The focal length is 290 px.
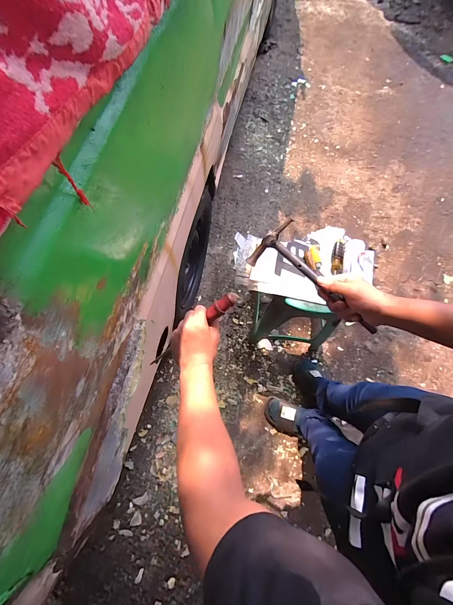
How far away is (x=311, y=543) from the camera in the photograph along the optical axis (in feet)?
0.769

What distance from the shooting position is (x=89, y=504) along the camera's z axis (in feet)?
1.659

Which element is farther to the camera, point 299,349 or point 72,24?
point 299,349

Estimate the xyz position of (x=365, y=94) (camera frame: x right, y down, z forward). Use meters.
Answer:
(0.851, -1.275, 1.785)

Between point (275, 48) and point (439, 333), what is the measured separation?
87.29 inches

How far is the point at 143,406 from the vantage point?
48.41 inches

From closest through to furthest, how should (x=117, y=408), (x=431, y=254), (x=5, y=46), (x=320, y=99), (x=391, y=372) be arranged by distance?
(x=5, y=46), (x=117, y=408), (x=391, y=372), (x=431, y=254), (x=320, y=99)

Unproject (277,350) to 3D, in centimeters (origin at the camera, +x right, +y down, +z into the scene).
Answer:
(23.6, 22.4, 135.2)

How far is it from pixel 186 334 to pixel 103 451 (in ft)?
0.890

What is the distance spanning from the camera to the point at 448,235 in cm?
149.2

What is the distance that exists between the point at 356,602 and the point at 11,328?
31.6 cm

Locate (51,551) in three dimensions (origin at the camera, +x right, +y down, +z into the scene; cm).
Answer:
(-25.3, 36.0, 42.1)

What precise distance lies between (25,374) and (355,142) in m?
1.976

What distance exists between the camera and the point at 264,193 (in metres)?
1.576

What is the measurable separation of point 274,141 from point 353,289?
154.2 centimetres

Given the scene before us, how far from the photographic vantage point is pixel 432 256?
146.9cm

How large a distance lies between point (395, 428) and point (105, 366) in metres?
0.480

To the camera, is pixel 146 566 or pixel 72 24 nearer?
pixel 72 24

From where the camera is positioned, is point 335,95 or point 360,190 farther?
point 335,95

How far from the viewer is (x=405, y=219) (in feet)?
5.001

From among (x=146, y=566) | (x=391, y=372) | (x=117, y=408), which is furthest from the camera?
(x=391, y=372)

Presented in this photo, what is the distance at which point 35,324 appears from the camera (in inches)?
10.46

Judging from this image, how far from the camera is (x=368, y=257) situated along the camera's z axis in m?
0.975
